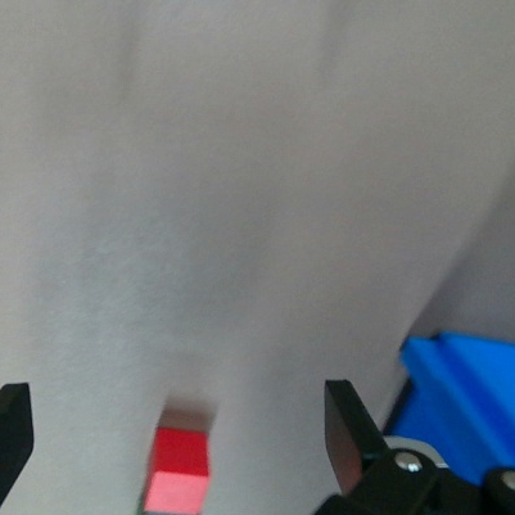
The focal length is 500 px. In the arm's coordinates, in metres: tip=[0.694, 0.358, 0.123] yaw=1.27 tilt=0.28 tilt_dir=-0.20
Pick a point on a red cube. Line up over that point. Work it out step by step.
Red cube: pixel (177, 475)
Spot straight below the gripper: (182, 231)
Offset right in the picture ~ -0.006 m
Offset up in the picture ~ -0.145 m
Picture right, in the arm's axes = (cos(yaw), sin(yaw)) = (cos(1.27), sin(1.27)) = (0.296, 0.955)
Picture up, in the arm's axes = (-sin(yaw), cos(yaw)) = (-0.955, 0.296)
Move = offset right * picture right + offset up * picture up = -0.006 * (0.296, 0.955) + (-0.145) * (-0.955, 0.296) = (0.137, -0.049) m
New position = tip + move = (0.694, 0.358) + (0.137, -0.049) = (0.831, 0.309) m
Length of the move = sqrt(0.137**2 + (-0.049)**2) = 0.145 m
Lined up before moving (within 0.02 m)? 0.145 >= 0.02, so no
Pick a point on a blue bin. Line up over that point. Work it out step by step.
Blue bin: pixel (492, 402)
Spot straight below the gripper: (182, 231)
Offset right in the picture ~ 0.155 m
Offset up in the picture ~ -0.069 m
Picture right, in the arm's axes = (cos(yaw), sin(yaw)) = (cos(1.27), sin(1.27)) = (0.296, 0.955)
Picture up, in the arm's axes = (-sin(yaw), cos(yaw)) = (-0.955, 0.296)
Move = offset right * picture right + offset up * picture up = 0.155 * (0.296, 0.955) + (-0.069) * (-0.955, 0.296) = (0.112, 0.128) m
New position = tip + move = (0.694, 0.358) + (0.112, 0.128) = (0.806, 0.486) m
Length of the move = sqrt(0.112**2 + 0.128**2) = 0.170 m
Lined up before moving (within 0.02 m)? 0.170 >= 0.02, so no
